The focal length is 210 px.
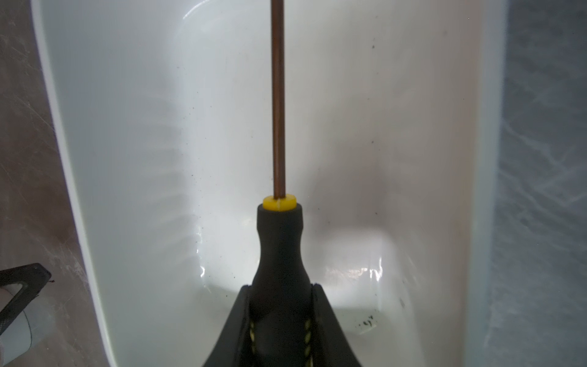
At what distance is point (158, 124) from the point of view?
134mm

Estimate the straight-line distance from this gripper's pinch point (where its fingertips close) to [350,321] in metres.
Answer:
0.07

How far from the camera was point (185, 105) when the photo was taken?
5.61 inches

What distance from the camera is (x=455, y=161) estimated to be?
10.6 cm

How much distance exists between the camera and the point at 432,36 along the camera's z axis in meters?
0.10

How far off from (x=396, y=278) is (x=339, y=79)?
0.376 feet

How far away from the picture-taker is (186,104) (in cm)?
14.2

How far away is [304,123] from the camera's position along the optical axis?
125mm

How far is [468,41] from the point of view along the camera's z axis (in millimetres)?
97

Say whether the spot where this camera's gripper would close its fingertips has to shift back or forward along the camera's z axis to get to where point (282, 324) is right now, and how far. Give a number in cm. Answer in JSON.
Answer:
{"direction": "back", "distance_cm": 2.4}

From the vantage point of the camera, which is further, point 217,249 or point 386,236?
point 217,249

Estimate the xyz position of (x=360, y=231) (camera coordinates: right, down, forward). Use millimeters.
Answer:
(44, 31, 126)

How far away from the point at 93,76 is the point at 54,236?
0.747 feet

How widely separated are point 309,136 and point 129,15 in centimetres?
11.9

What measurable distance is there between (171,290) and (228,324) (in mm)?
100

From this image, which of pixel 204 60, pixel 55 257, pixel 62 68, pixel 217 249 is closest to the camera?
pixel 62 68

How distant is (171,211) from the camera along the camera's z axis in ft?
0.46

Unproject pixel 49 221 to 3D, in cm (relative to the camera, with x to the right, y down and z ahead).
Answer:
(-26.0, 4.4, 22.4)

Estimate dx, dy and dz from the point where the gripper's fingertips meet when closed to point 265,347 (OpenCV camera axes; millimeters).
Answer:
(-6, -3, -33)

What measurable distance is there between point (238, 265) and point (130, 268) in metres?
0.06

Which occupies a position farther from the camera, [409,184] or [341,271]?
[341,271]

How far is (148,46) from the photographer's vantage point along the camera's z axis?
12.7 centimetres

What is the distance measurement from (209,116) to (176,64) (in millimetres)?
39

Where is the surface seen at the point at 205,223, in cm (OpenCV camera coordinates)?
(-6.2, 3.1, 15.4)

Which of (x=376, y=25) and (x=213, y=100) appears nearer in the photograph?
(x=376, y=25)

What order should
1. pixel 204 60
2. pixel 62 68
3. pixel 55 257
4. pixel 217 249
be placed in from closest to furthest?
pixel 62 68, pixel 204 60, pixel 217 249, pixel 55 257

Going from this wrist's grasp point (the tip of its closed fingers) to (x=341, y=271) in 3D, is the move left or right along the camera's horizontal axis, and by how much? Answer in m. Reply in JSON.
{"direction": "right", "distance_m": 0.036}
